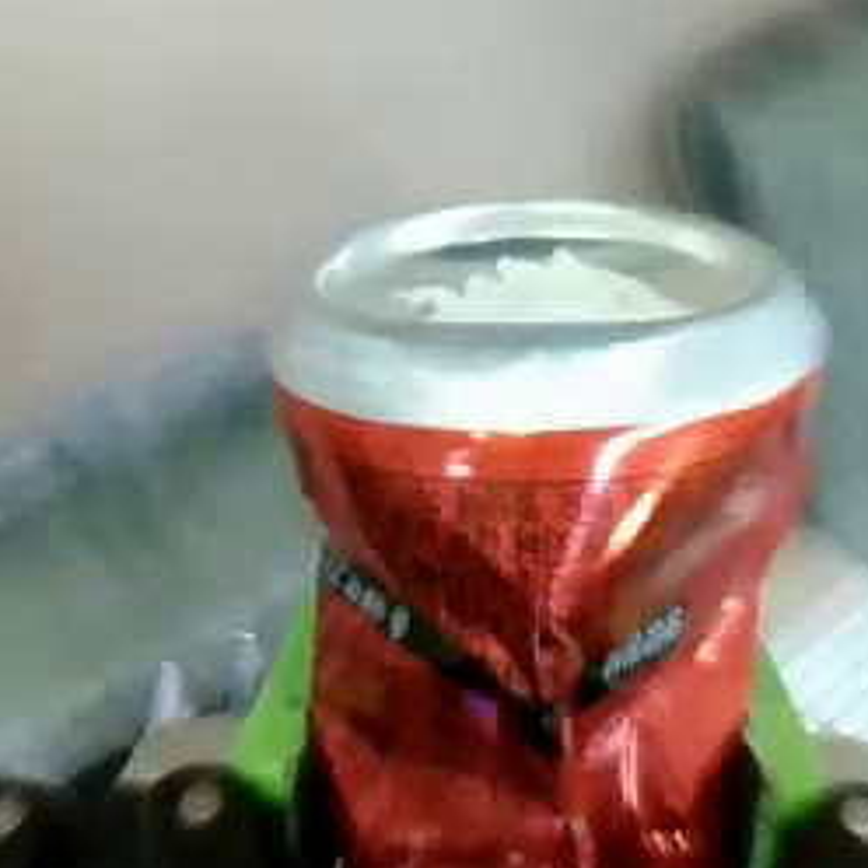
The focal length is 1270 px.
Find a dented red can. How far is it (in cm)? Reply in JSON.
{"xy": [547, 404], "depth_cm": 9.8}
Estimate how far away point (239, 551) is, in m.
0.29
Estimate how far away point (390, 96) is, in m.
0.37
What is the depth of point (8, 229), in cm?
32.5
